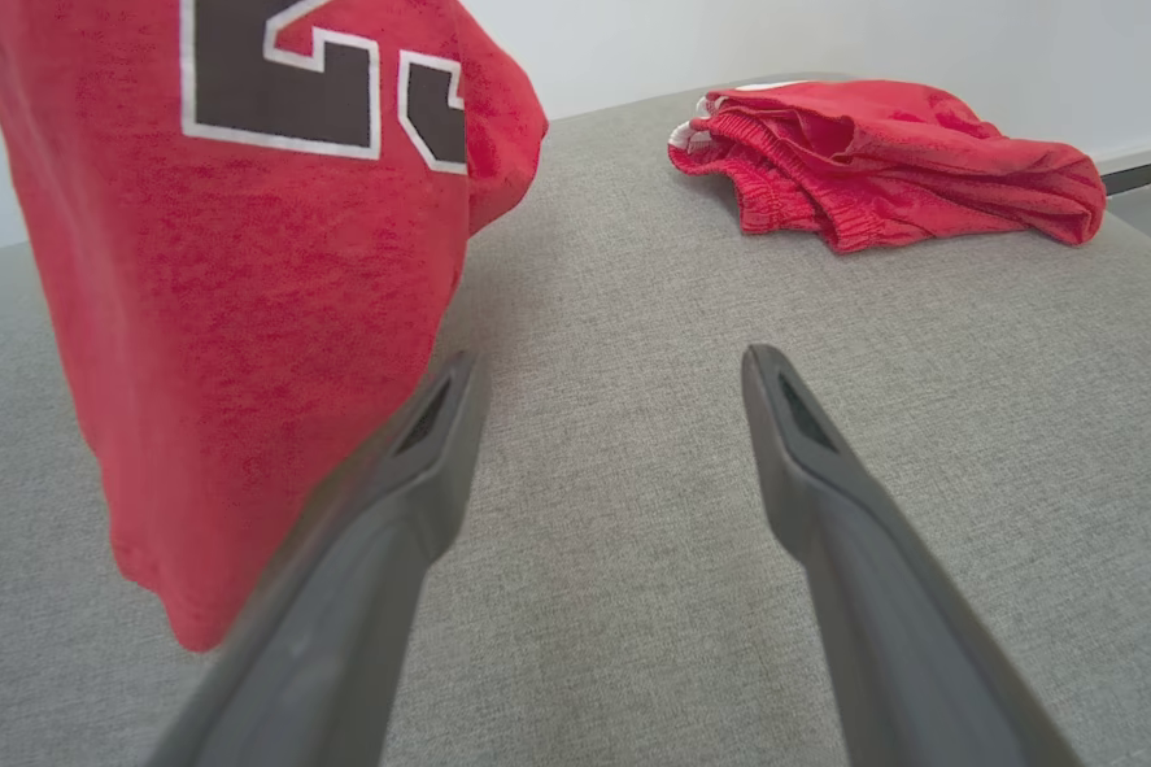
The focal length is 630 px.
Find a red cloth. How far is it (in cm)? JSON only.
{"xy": [863, 162], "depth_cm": 27.4}
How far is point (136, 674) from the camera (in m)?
0.184
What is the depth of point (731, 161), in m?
0.322
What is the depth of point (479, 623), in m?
0.188
